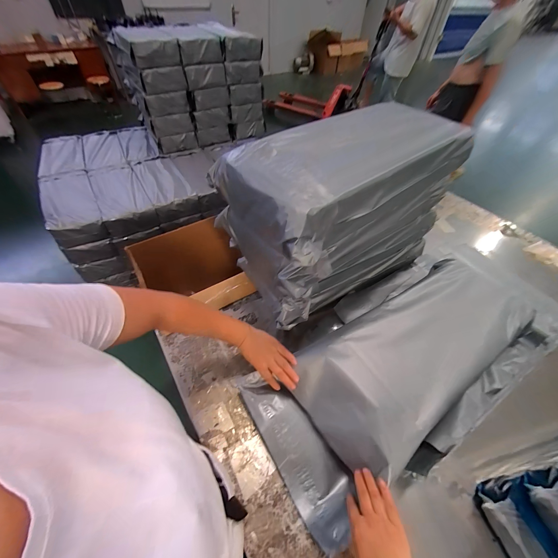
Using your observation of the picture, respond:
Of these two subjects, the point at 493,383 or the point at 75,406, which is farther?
the point at 493,383

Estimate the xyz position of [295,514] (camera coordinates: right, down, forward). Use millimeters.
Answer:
(30, 435, 460)

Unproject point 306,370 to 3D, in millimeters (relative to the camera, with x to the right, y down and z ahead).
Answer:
(60, 199, 538)

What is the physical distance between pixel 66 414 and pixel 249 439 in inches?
15.92

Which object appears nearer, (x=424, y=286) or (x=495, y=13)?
(x=424, y=286)

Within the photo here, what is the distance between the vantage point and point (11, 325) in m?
0.217

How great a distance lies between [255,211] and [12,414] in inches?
14.25

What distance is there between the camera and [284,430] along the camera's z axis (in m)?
0.516

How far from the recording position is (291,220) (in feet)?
1.189

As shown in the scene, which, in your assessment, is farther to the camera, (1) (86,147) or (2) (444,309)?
(1) (86,147)

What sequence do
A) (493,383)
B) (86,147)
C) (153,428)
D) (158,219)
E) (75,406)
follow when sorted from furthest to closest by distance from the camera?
(86,147), (158,219), (493,383), (153,428), (75,406)

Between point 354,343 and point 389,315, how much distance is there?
0.418ft

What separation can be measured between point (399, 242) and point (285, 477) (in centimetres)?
63.6

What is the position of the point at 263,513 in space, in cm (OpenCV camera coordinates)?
(-2.9, 43.3, 45.8)

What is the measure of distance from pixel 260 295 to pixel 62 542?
0.628 m

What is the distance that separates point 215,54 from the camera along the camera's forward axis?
1251mm

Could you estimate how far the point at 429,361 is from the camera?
0.522m

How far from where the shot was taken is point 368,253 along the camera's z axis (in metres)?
0.647

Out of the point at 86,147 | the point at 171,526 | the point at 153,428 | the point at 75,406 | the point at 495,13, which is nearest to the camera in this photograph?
the point at 171,526

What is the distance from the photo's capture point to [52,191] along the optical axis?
47.82 inches

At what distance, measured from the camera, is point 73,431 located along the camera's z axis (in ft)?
0.693

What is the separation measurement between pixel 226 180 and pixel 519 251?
1.111 meters

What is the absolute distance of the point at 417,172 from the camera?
19.75 inches
